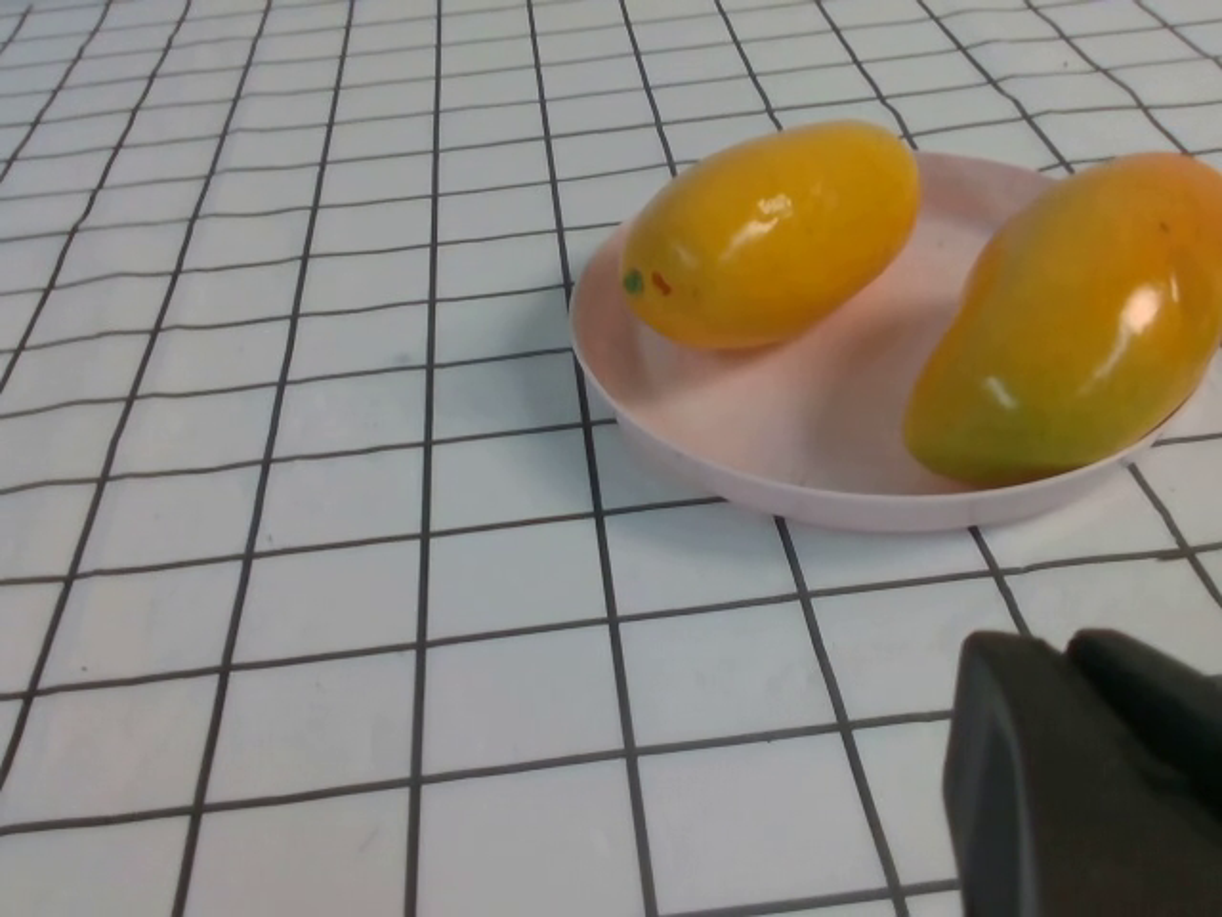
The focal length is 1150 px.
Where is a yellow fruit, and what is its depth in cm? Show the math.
Location: (787, 220)
Edge pixels: (720, 150), (825, 314)
Apparent size = sqrt((825 - 720)^2 + (314 - 150)^2) = 195 px
Real size: about 5.7 cm
Depth = focal length * real size / apparent size = 1150 * 5.7 / 195 = 33.6 cm
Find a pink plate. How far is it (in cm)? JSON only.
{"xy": [787, 430], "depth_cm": 33.5}
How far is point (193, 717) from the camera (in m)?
0.280
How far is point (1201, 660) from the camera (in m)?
0.263
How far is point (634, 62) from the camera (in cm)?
55.4
